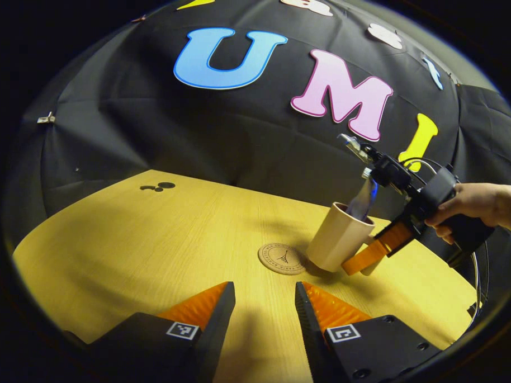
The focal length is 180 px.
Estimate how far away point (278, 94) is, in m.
0.44
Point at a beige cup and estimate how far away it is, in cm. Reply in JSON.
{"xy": [336, 238], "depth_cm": 24.8}
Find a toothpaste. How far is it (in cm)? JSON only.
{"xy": [362, 199], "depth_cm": 25.0}
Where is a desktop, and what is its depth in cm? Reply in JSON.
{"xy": [146, 246], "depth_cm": 21.9}
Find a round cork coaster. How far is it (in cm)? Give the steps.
Location: (282, 258)
Edges: (257, 254), (304, 263)
Span in pixels = sqrt((304 - 257)**2 + (263 - 254)**2) = 48 px
Real span ~ 8.2 cm
Distance from the camera = focal length * real span / span in pixels = 180 * 8.2 / 48 = 30.7 cm
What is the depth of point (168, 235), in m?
0.27
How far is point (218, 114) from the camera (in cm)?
45.8
